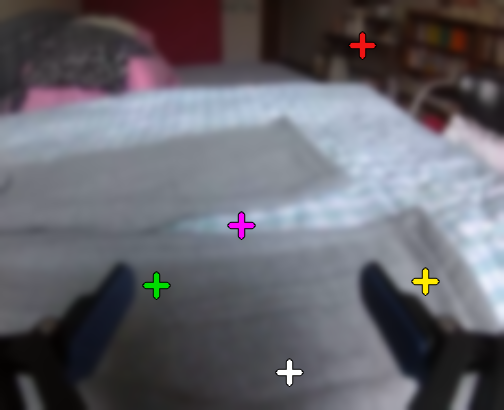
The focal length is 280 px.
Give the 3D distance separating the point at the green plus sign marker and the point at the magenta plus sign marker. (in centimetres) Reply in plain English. approx 12.1 cm
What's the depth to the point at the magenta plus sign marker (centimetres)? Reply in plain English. I'd say 29.8 cm.
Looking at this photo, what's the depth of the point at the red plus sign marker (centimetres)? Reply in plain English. 240.9 cm, roughly.
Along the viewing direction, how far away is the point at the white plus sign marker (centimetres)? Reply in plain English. It's roughly 14.7 cm from the lens.
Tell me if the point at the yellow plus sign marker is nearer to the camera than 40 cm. Yes.
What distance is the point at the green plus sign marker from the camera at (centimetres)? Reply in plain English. Looks like 20.3 cm.
